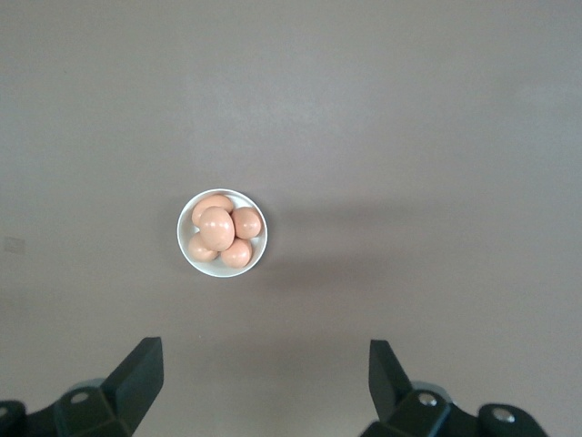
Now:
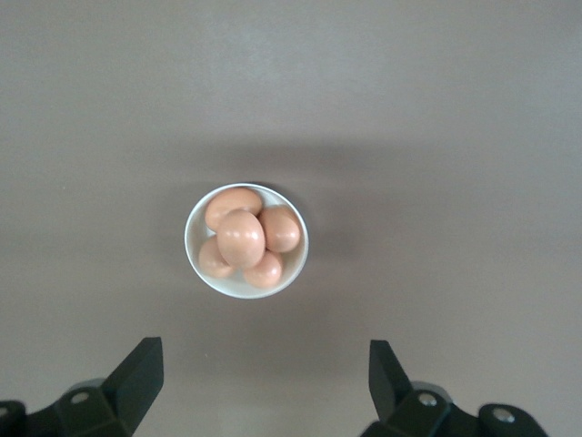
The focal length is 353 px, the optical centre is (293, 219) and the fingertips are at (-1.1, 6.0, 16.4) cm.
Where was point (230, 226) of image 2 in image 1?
[208, 218]
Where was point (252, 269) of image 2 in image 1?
[227, 252]
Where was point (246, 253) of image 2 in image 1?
[221, 238]
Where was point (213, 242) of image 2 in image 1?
[198, 235]
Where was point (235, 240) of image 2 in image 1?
[212, 229]
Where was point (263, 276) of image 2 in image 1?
[236, 257]
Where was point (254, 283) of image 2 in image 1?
[230, 264]
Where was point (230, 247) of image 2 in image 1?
[209, 234]
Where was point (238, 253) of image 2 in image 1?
[215, 238]
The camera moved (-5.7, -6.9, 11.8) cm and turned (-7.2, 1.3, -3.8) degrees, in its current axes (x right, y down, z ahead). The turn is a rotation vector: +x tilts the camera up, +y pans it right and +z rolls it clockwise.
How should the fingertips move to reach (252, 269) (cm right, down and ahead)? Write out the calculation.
In image 1: (227, 252)
Lens distortion: small
Corrected for the turn = (227, 252) rotated by (7.2, -1.3, 3.8) degrees = (218, 203)
Shift in y = 203 - 269 = -66 px
Pixels from centre = 203 - 219 = -16 px
Depth = (focal length * move down - pixels from centre * move ahead) / shift = (353 * (-6.9) - (-16) * 11.8) / (-66) = (-2435.7 - (-188.8)) / (-66) = -2246.9 / (-66) = 34.0 cm
Right of the camera = (x - centre x) * depth / focal length = (252 - 293) * 34.0 / 353 = -3.9 cm
Down from the camera = (y - centre y) * depth / focal length = (269 - 219) * 34.0 / 353 = 4.8 cm
Offset = (right, down, depth) - fingertips = (-3.9, 4.8, 34.0) - (-1.1, 6.0, 16.4) = (-2.8, -1.2, 17.6) cm
Is that point where the fingertips would close? no
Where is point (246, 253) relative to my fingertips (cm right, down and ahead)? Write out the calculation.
In image 1: (221, 238)
Lens distortion: small
Corrected for the turn = (221, 238) rotated by (7.2, -1.3, 3.8) degrees = (213, 188)
Shift in y = 188 - 253 = -65 px
Pixels from centre = 188 - 219 = -31 px
Depth = (focal length * move down - pixels from centre * move ahead) / shift = (353 * (-6.9) - (-31) * 11.8) / (-65) = (-2435.7 - (-365.8)) / (-65) = -2069.9 / (-65) = 31.8 cm
Right of the camera = (x - centre x) * depth / focal length = (246 - 293) * 31.8 / 353 = -4.2 cm
Down from the camera = (y - centre y) * depth / focal length = (253 - 219) * 31.8 / 353 = 3.1 cm
Offset = (right, down, depth) - fingertips = (-4.2, 3.1, 31.8) - (-1.1, 6.0, 16.4) = (-3.1, -2.9, 15.4) cm
Is that point where the fingertips would close? no
